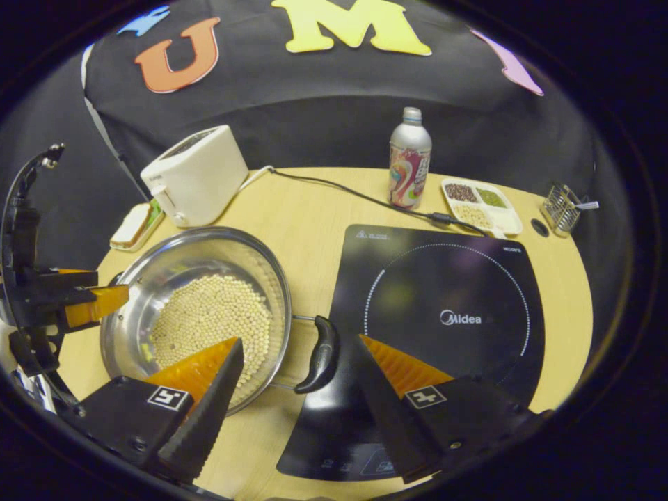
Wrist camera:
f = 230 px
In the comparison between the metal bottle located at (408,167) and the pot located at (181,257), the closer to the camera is the pot.
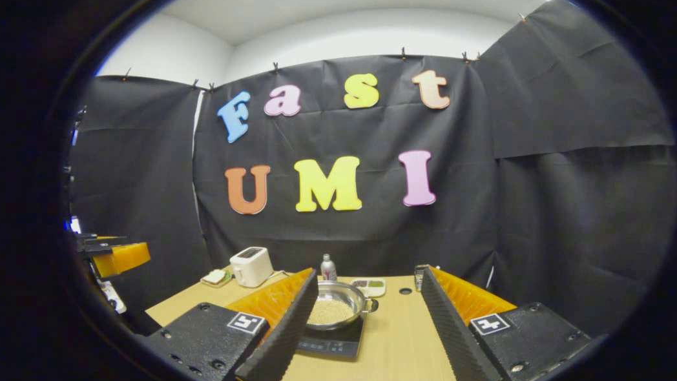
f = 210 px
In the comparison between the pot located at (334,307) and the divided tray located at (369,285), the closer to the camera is the pot.
